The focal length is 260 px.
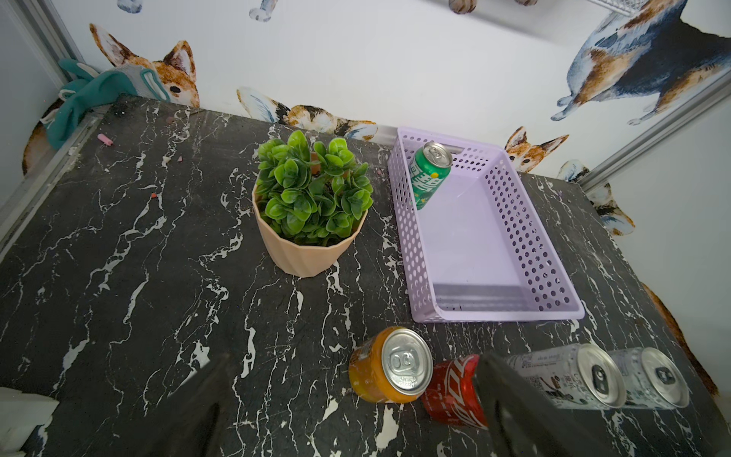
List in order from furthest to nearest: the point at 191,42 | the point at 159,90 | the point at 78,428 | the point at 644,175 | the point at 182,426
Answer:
the point at 644,175 → the point at 159,90 → the point at 191,42 → the point at 78,428 → the point at 182,426

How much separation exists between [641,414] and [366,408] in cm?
46.3

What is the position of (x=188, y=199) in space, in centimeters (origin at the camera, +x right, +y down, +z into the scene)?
(-26.1, -3.4, 39.5)

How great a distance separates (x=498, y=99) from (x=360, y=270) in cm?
44.2

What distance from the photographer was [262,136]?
0.50m

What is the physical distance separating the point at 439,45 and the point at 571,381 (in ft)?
1.59

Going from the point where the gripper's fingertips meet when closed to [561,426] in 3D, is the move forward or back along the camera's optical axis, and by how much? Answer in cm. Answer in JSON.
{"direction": "back", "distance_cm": 3.1}

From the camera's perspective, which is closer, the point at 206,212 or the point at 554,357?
the point at 554,357

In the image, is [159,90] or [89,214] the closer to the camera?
[89,214]

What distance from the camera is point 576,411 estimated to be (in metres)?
0.39

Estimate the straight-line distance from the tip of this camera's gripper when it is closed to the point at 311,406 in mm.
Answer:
264

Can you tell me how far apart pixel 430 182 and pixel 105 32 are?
22.48 inches

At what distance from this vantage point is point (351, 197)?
0.979 ft

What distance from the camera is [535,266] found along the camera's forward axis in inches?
17.83

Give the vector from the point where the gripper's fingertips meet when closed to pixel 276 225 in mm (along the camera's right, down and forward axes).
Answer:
(-94, -48, 203)

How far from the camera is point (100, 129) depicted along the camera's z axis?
41.5 centimetres

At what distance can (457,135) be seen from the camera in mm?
599

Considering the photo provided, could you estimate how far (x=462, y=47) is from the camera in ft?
1.47

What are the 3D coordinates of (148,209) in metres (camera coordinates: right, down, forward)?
(-0.303, -0.019, 0.371)

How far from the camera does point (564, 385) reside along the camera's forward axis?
0.27 meters

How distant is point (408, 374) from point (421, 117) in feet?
1.57

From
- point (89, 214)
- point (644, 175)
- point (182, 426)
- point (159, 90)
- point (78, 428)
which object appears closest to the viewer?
point (182, 426)

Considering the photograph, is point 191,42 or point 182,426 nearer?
point 182,426

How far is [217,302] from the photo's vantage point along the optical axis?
1.093 feet

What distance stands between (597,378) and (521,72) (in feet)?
1.58

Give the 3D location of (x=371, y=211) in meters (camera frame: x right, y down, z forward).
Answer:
(0.026, -0.020, 0.480)

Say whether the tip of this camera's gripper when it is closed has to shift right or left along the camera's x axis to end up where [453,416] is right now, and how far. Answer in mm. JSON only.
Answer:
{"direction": "right", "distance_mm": 106}
